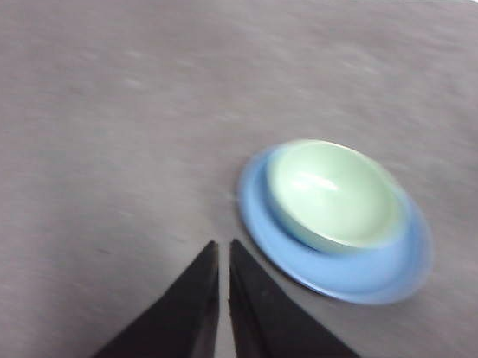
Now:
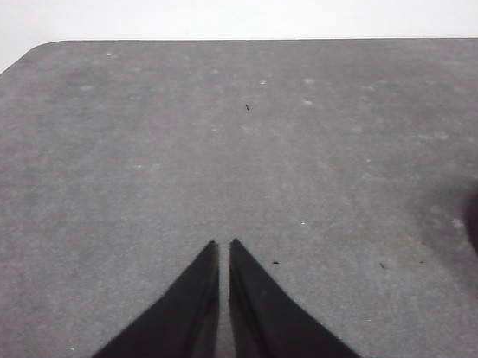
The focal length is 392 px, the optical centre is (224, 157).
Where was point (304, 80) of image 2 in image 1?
[128, 54]
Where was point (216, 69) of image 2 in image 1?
[41, 40]
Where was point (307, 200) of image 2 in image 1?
[128, 192]
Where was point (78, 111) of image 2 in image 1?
out of view
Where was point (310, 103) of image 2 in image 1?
[134, 84]
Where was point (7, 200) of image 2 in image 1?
out of view
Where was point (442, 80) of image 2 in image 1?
[245, 52]
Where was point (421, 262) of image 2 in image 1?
[202, 233]
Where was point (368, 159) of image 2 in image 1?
[177, 145]
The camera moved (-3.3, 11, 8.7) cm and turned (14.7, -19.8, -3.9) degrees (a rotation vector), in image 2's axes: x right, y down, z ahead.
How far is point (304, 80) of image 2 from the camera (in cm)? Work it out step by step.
Same point in image 1: (128, 54)
Lens distortion: small
Without the rotation = (128, 54) rotated by (-14.7, 19.8, 3.9) degrees = (270, 157)
Parallax in y = 157 - 80 = 77 px
Pixels from centre = 157 - 157 = 0 px
Depth = (focal length × move down - pixels from centre × move ahead) / parallax = (392 × 11 - 0 × 8.7) / 77 = (4312 - 0) / 77 = 4312 / 77 = 56.0 cm
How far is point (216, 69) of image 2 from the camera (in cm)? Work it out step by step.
Same point in image 1: (41, 40)
Lens distortion: small
Without the rotation = (41, 40) rotated by (-14.7, 19.8, 3.9) degrees = (197, 144)
Parallax in y = 144 - 69 = 75 px
Pixels from centre = 144 - 157 = -13 px
Depth = (focal length × move down - pixels from centre × move ahead) / parallax = (392 × 11 - (-13) × 8.7) / 75 = (4312 - (-113.1)) / 75 = 4425.1 / 75 = 59.0 cm
